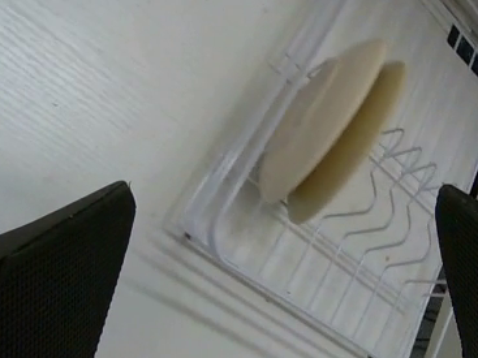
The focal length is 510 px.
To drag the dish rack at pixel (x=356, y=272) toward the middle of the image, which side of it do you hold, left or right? left
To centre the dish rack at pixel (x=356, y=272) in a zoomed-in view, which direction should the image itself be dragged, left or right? left
